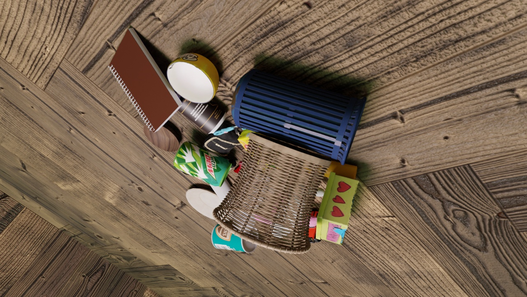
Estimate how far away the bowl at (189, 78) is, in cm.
85.2
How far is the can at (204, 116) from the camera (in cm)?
93.6
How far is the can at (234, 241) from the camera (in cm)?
139.0
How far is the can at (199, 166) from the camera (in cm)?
105.0
